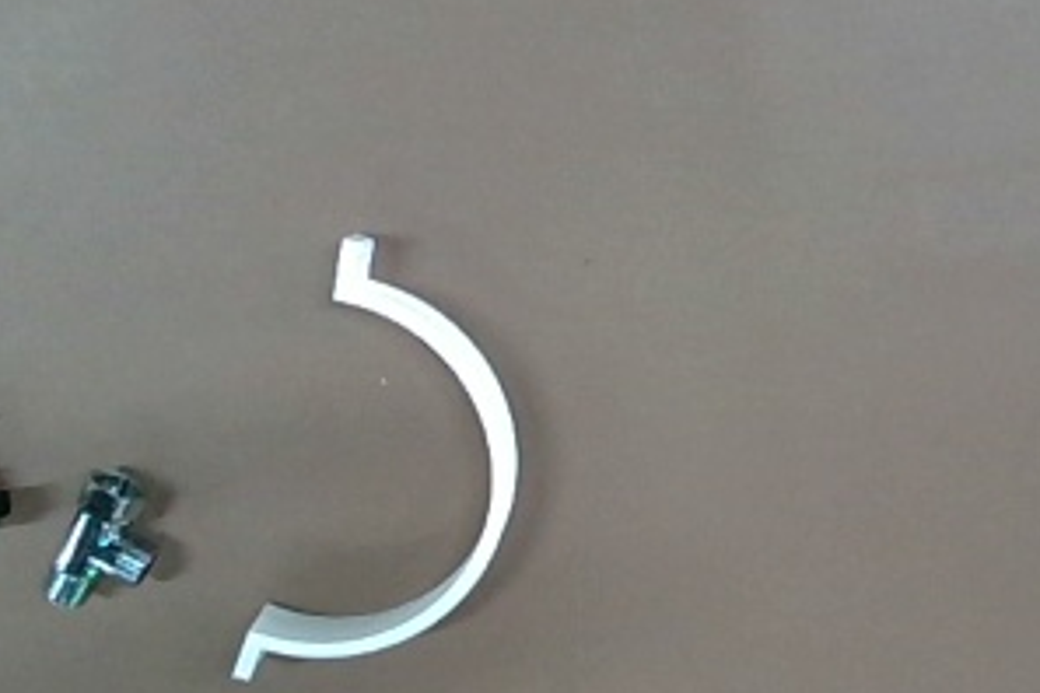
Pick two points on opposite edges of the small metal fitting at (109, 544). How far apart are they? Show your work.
True size ≈ 3.6 cm
Edge pixels: (71, 528), (152, 562)
Size in pixels = √((152 − 71)² + (562 − 528)²) = 88 px
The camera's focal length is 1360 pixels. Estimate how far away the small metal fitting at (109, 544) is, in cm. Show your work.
Distance from the camera = focal length × true size ÷ size in pixels = 1360 × 3.6 ÷ 88 = 55.6 cm
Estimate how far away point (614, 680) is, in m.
0.589
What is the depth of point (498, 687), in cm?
59.0
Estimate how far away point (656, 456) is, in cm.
57.6
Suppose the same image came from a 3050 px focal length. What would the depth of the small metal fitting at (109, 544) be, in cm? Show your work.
Distance from the camera = focal length × true size ÷ size in pixels = 3050 × 3.6 ÷ 88 = 124.8 cm
